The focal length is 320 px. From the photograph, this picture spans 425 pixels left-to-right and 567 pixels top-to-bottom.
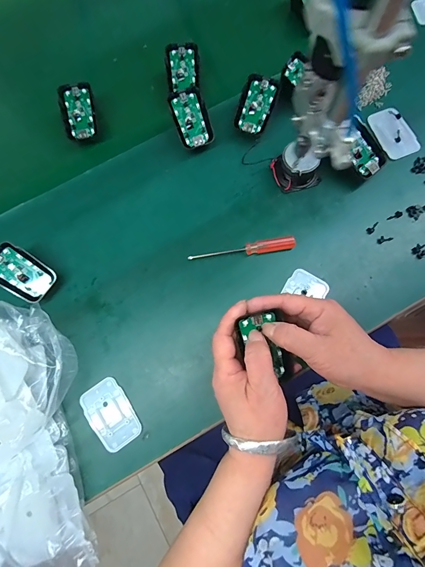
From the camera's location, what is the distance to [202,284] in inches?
14.80

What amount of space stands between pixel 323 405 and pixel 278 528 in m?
0.164

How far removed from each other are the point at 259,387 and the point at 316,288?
0.160m

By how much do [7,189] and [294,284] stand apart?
1.123m

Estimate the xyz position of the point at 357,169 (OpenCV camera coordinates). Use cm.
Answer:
(17.6, -13.8, 38.5)

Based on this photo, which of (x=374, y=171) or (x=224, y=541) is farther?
(x=374, y=171)

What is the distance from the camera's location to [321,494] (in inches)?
8.93

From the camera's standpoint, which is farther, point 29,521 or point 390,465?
point 29,521

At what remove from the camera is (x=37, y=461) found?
0.305 m

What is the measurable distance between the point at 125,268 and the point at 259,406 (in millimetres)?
228

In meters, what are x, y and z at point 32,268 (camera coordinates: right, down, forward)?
(-0.206, -0.018, 0.362)

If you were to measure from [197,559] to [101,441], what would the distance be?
0.480ft

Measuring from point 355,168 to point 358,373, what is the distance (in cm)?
25.4

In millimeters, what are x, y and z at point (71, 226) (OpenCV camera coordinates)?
(-179, -72, 403)

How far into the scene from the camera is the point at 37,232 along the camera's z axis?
1.325 feet

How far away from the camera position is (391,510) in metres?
0.207

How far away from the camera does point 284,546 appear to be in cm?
21.5

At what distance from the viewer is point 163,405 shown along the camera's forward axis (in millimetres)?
344

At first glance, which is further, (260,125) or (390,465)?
(260,125)

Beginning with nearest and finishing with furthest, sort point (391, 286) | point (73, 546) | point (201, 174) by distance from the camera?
1. point (73, 546)
2. point (391, 286)
3. point (201, 174)

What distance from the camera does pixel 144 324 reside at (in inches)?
14.46

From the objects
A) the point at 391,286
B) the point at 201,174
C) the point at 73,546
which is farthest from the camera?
the point at 201,174

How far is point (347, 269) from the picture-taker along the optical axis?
373 millimetres
